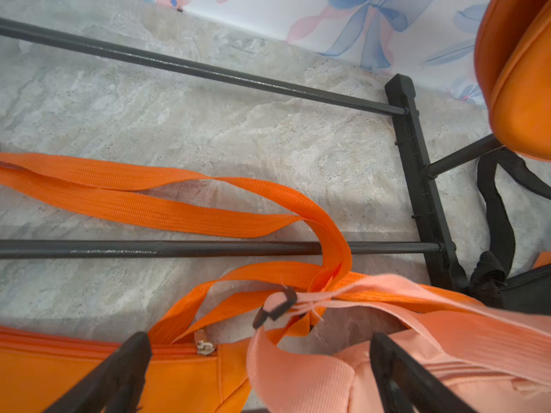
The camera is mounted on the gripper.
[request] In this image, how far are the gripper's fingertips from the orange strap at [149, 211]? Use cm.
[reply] 15.3
